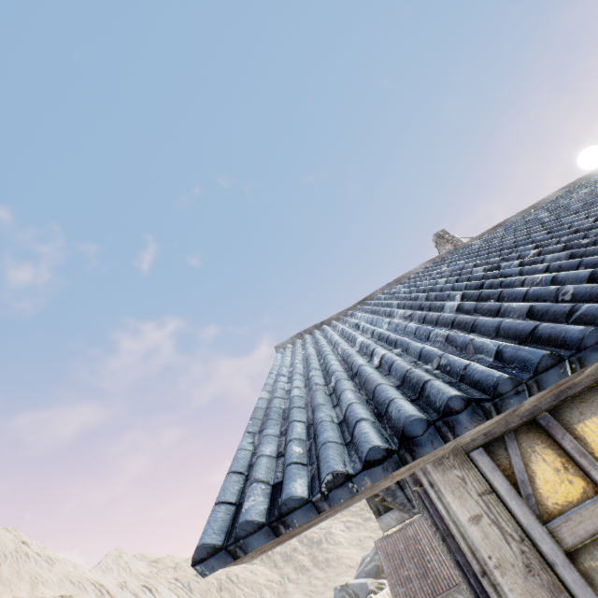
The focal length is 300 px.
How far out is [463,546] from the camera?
1.38m

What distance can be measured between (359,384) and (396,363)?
1.02 ft

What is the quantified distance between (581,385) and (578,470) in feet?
1.36

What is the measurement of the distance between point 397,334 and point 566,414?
4.11 ft

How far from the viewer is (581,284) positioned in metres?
1.65

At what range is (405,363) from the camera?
1760mm

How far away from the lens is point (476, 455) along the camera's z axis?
5.02 ft

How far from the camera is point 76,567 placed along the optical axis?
75688mm

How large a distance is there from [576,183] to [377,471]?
7.35 m

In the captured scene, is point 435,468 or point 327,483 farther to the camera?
point 435,468

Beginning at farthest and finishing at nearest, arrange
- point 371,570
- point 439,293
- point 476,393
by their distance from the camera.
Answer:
1. point 371,570
2. point 439,293
3. point 476,393

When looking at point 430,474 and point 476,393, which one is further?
point 430,474

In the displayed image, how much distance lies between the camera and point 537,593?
4.05 feet

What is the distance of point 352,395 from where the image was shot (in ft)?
5.60

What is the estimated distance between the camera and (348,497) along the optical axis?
3.82 feet

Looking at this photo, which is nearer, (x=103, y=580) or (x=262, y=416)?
(x=262, y=416)

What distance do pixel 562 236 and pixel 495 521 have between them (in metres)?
2.53

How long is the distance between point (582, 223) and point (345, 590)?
4023 cm

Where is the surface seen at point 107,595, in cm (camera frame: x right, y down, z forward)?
(-4310, 6691, 6744)

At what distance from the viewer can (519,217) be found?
5.67 meters

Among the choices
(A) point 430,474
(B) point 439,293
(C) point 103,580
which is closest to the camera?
(A) point 430,474

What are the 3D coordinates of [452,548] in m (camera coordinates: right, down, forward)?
(0.80, 1.29, 1.55)

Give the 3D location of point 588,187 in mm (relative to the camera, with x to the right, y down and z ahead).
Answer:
(4549, -1756, 4703)
